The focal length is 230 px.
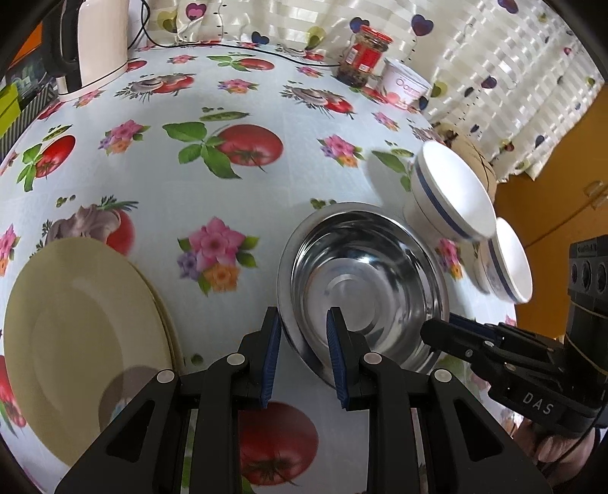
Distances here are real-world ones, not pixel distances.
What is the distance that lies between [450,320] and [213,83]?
38.2cm

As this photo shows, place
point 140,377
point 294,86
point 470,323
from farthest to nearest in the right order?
1. point 294,86
2. point 470,323
3. point 140,377

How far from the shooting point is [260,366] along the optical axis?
0.07m

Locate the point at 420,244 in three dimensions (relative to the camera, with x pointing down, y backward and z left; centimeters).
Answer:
(-0.8, -16.4, -9.1)

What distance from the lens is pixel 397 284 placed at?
0.17 meters

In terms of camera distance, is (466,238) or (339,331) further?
(466,238)

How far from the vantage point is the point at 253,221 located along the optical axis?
0.17 m

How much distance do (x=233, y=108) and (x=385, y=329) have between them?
27.6 cm

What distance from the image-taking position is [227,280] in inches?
5.88

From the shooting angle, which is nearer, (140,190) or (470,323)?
(470,323)

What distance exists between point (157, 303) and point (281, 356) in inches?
3.26

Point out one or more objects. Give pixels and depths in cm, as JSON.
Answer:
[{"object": "flowered tablecloth", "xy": [190, 198], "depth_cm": 16.4}]

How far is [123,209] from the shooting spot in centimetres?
14.1

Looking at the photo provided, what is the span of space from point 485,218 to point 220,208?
25.6cm

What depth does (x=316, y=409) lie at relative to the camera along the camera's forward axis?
131 millimetres

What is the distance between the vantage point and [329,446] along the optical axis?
4.75 inches

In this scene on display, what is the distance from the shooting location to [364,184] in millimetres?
232

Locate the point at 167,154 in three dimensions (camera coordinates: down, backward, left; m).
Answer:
(-0.092, -0.174, 0.123)
